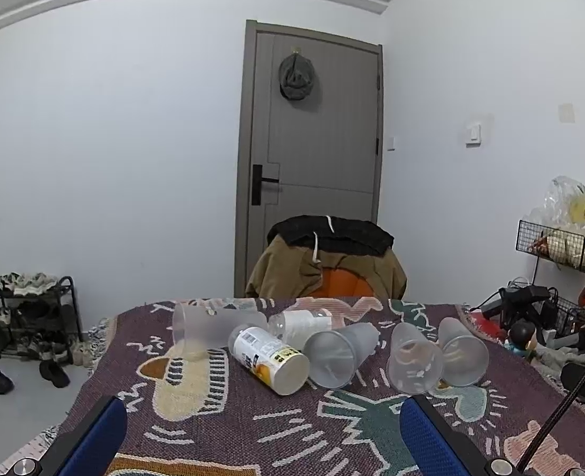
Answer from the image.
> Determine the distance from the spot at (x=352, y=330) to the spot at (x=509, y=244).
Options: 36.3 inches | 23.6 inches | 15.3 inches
36.3 inches
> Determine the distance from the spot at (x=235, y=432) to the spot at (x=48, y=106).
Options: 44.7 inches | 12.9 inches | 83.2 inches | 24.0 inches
83.2 inches
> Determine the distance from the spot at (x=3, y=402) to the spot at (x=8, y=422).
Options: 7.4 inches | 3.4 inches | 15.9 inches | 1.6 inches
7.4 inches
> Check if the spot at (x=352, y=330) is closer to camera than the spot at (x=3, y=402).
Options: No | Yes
Yes
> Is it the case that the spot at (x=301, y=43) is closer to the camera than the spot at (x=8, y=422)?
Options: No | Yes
No
